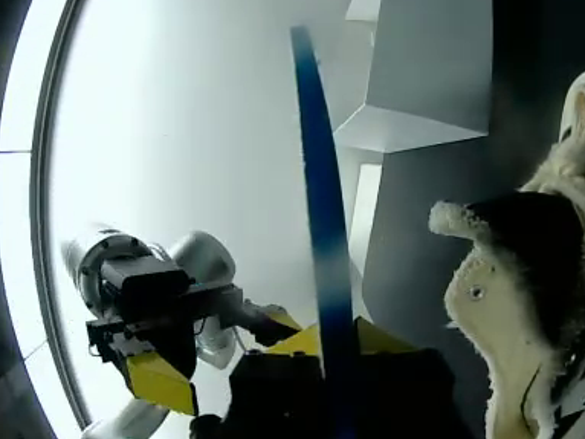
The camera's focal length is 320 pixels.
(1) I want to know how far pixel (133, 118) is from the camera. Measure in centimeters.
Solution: Roughly 147.2cm
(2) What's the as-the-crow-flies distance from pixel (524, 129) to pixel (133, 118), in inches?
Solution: Roughly 66.3in
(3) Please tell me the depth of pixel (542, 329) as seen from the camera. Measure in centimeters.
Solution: Roughly 7.8cm
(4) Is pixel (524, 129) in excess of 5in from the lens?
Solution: Yes
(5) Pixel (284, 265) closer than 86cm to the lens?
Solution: No
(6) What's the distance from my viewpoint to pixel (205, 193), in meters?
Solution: Roughly 1.559m
